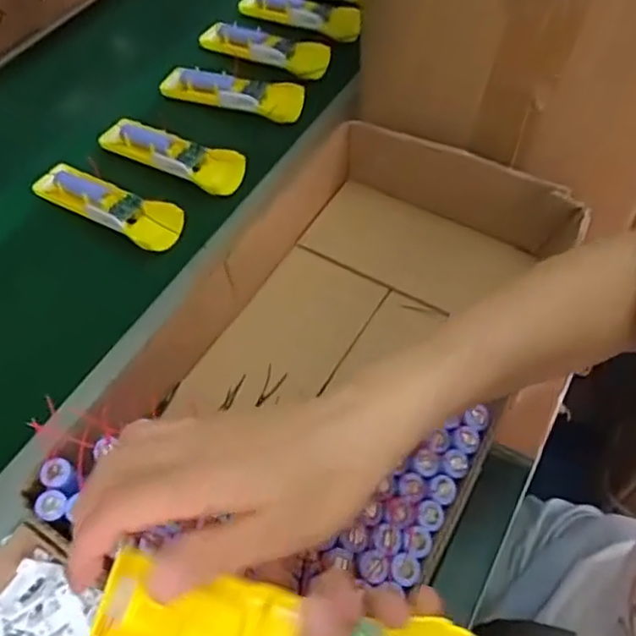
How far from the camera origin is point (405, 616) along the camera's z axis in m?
0.28

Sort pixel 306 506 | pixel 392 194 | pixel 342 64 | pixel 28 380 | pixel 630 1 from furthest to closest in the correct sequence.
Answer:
pixel 28 380 > pixel 342 64 > pixel 392 194 > pixel 630 1 > pixel 306 506

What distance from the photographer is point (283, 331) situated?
590 millimetres

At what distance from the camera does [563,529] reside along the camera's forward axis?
0.57 meters

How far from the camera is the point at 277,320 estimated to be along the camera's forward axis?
58.9 cm

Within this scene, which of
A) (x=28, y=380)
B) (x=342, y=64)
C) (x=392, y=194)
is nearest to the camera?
(x=392, y=194)

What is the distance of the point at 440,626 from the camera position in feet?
0.91

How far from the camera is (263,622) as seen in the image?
0.29 metres

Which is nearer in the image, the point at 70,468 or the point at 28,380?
the point at 70,468

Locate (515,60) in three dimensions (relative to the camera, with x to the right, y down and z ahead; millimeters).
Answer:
(153, -200, 500)

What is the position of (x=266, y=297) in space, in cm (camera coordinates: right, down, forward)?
(-4.6, -1.9, 58.6)

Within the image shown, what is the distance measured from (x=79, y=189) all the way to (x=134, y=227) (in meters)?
0.08

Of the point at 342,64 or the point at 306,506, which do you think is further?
the point at 342,64

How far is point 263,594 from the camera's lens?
296mm

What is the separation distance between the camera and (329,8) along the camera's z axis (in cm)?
78.9

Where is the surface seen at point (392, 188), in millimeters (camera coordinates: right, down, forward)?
(71, -123, 613)

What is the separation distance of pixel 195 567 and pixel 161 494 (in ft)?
0.11

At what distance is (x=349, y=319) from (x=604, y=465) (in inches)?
20.57

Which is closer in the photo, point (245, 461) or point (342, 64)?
point (245, 461)

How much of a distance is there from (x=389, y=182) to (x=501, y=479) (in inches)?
11.40

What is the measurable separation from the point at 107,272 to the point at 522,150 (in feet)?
1.68

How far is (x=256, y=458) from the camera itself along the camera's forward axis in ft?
0.95

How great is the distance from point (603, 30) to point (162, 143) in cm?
40.8
